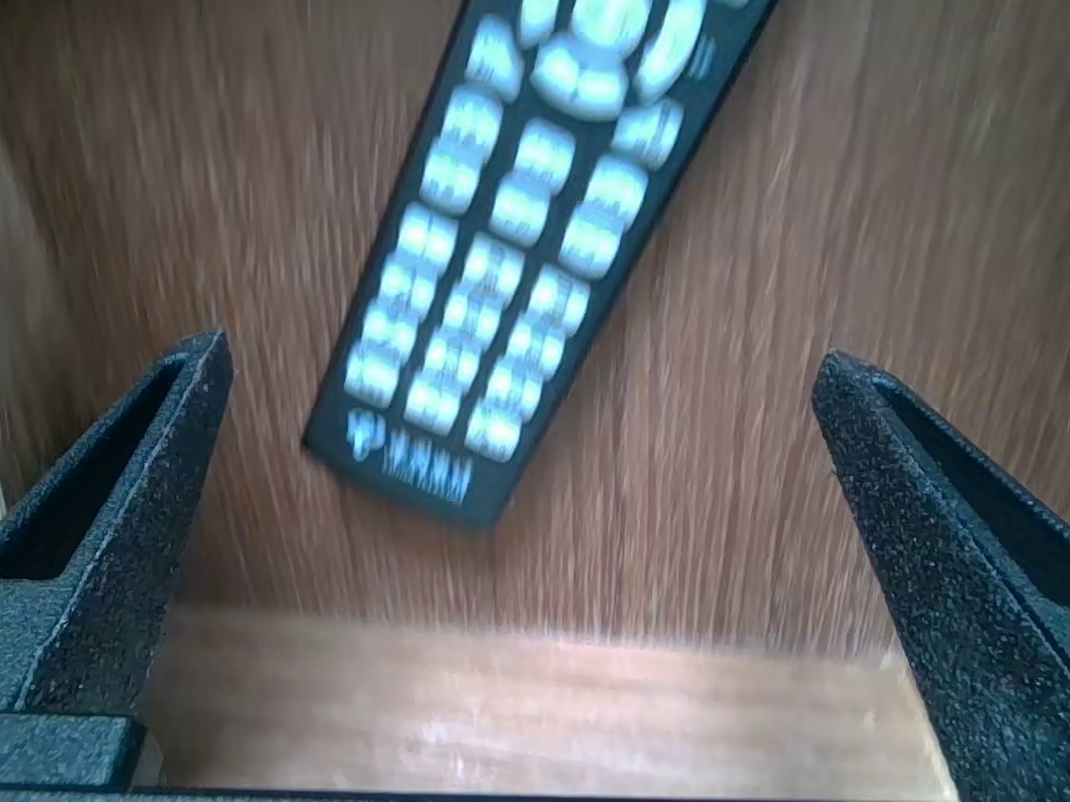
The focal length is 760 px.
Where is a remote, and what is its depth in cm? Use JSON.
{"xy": [601, 40], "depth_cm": 14.1}
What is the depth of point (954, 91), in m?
0.145
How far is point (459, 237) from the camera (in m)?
0.161
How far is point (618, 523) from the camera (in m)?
0.207
